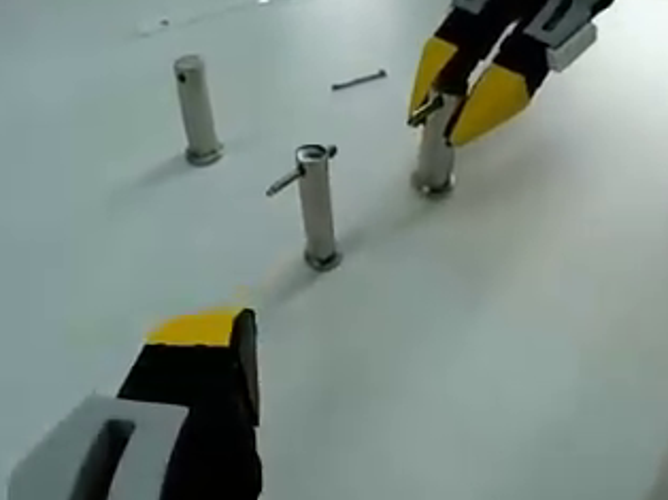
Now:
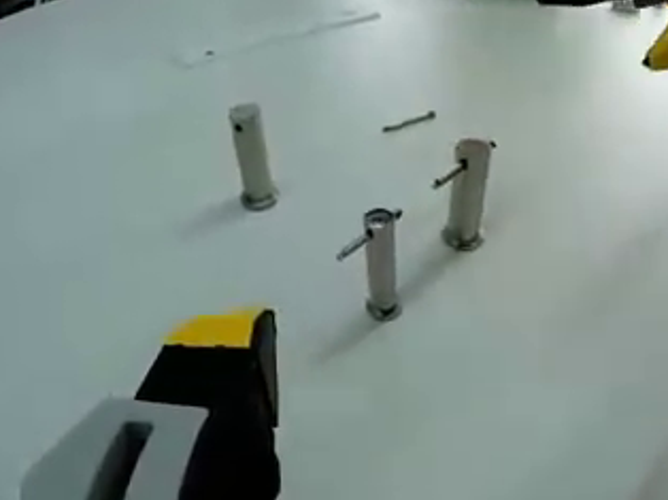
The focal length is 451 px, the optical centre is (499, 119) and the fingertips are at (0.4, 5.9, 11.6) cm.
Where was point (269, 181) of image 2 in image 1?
[213, 136]
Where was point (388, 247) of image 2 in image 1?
[322, 187]
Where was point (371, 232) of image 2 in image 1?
[302, 168]
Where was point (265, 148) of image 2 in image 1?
[209, 101]
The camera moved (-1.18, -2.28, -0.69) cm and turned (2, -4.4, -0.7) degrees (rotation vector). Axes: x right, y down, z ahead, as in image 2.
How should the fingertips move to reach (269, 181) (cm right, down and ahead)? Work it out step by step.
Match in image 1: (213, 136)
Lens distortion: too large to triangulate
Depth ≈ 26.0 cm
Right of the camera ≈ -14.8 cm
Down from the camera ≈ 4.0 cm
Offset = (right, down, depth) − fingertips = (-14.8, 4.0, 26.0) − (0.4, 5.9, 11.6) = (-15.2, -1.9, 14.4) cm
Is that point where the fingertips would close? no
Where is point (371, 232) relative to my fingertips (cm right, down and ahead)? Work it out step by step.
Match in image 1: (302, 168)
Lens distortion: large, but it mostly cancels out here
With the camera's turn undone = (302, 168) rotated by (-2, 4.4, 0.7) degrees = (341, 180)
Disparity in y = 180 − 232 = -52 px
Pixels from centre = 180 − 119 = 61 px
Depth = (focal length × move down − pixels from centre × move ahead) / disparity = (451 × (-2.28) − 61 × (-0.69)) / (-52) = (-1028.28 − (-42.09)) / (-52) = -986.19 / (-52) = 19.0 cm
Right of the camera ≈ -5.7 cm
Down from the camera ≈ 5.0 cm
Offset = (right, down, depth) − fingertips = (-5.7, 5.0, 19.0) − (0.4, 5.9, 11.6) = (-6.1, -0.9, 7.4) cm
Is that point where the fingertips would close? no
